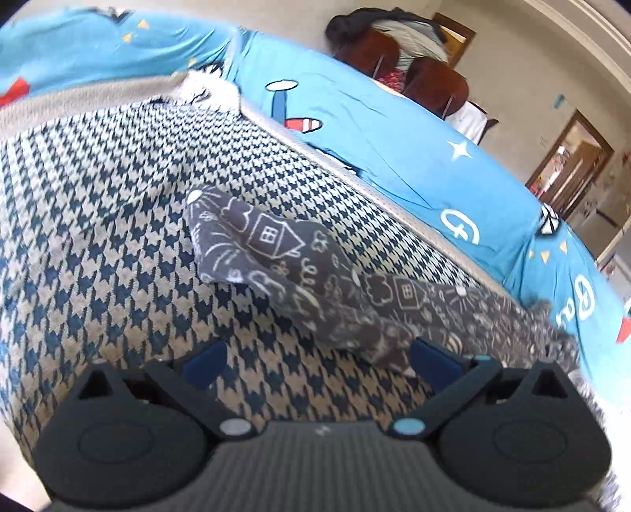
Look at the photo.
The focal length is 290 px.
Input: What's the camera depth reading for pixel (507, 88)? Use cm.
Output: 280.5cm
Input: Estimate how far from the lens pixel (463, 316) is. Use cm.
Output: 33.3cm
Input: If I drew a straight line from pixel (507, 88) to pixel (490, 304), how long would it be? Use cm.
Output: 420.0cm
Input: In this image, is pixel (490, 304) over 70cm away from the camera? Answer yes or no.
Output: no
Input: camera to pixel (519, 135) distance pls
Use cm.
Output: 303.7cm
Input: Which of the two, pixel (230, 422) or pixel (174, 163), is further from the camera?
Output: pixel (174, 163)
